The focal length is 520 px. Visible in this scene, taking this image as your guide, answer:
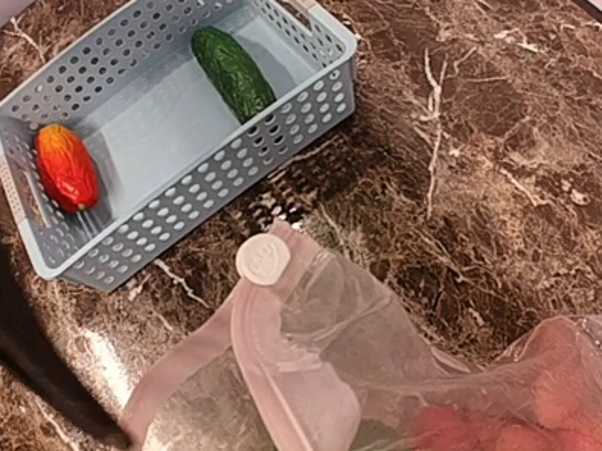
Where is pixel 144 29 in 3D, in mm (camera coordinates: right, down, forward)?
(-154, -191, 472)

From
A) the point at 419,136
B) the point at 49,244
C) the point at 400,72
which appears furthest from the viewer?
the point at 400,72

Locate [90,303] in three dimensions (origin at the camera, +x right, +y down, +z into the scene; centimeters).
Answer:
(-18.3, 6.8, 42.7)

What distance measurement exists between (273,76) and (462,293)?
0.851 feet

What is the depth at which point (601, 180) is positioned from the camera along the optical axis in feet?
1.241

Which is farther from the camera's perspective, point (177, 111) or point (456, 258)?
point (177, 111)

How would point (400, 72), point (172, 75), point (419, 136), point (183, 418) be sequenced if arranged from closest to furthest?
1. point (183, 418)
2. point (419, 136)
3. point (400, 72)
4. point (172, 75)

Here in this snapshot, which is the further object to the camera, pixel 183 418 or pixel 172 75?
pixel 172 75

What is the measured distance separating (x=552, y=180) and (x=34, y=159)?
1.534 feet

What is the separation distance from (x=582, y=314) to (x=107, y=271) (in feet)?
1.201

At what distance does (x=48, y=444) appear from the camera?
1.264ft

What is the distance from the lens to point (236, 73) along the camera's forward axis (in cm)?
43.6

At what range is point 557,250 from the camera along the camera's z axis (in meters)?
0.366

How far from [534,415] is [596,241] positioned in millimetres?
163

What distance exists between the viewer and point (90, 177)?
43.6 centimetres

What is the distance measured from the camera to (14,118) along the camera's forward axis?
44.8cm

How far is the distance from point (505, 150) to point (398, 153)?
0.089 m

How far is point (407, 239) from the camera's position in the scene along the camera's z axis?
0.394 m

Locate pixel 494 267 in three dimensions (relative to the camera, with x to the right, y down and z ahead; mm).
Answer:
(145, 31, 372)

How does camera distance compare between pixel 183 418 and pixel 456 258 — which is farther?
pixel 456 258

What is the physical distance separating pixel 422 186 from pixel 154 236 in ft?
0.707

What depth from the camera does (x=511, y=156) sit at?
0.402 metres

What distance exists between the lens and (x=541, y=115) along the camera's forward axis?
0.410 meters
